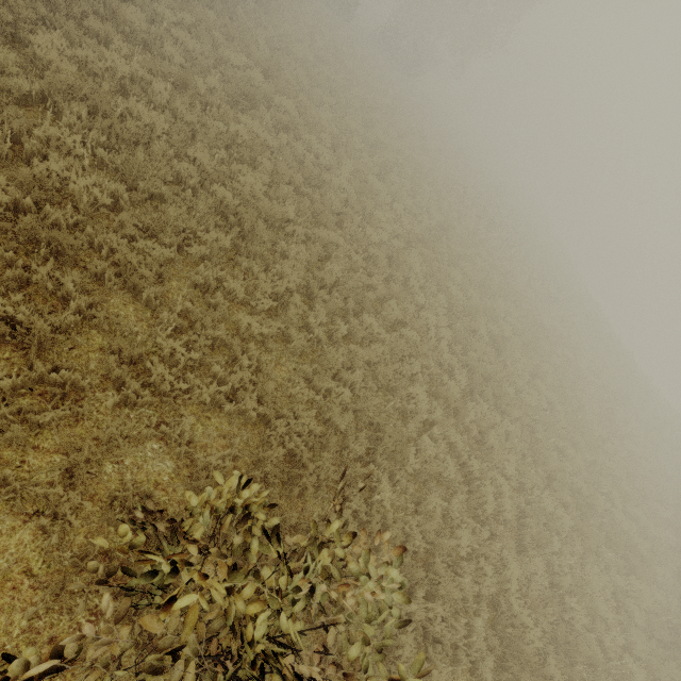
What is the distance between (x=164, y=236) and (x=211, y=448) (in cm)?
355

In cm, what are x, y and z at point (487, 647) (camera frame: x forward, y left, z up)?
(557, -241, -502)

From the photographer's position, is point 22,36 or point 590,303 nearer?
point 22,36

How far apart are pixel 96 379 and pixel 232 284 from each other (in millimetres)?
2574

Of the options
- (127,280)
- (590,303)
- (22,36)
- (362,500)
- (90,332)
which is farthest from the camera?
(590,303)

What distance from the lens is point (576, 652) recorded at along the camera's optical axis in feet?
20.7

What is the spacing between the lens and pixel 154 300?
5.07 m

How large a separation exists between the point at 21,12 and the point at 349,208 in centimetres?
788

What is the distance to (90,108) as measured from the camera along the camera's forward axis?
625cm

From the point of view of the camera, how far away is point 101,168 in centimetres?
609

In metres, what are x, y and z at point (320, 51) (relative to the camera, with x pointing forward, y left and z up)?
(18.86, 1.09, 16.00)

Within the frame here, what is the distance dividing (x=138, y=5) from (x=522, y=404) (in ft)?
51.4

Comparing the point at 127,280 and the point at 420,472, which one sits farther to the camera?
the point at 420,472

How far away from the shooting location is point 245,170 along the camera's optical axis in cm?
792

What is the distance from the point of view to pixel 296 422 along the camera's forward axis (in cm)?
548

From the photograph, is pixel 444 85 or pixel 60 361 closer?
pixel 60 361

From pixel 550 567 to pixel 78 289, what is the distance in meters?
10.7

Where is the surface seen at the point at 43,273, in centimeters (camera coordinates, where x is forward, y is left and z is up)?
(426, 372, 83)

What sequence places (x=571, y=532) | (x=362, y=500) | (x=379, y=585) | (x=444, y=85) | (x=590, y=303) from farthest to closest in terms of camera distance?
(x=444, y=85) > (x=590, y=303) > (x=571, y=532) > (x=362, y=500) > (x=379, y=585)

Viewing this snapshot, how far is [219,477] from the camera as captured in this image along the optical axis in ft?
9.95

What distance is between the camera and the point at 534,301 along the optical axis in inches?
751

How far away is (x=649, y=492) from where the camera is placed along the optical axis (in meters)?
13.6

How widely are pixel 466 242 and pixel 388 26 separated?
2942cm
